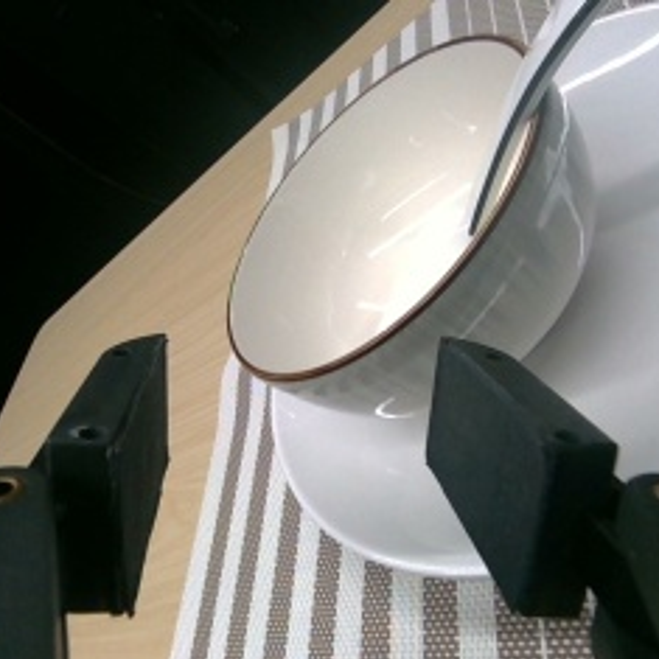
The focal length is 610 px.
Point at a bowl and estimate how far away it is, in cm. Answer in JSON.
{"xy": [371, 273], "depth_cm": 21.6}
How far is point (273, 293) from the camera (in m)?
0.22
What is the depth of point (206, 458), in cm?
31.4
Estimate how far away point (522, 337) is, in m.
0.15
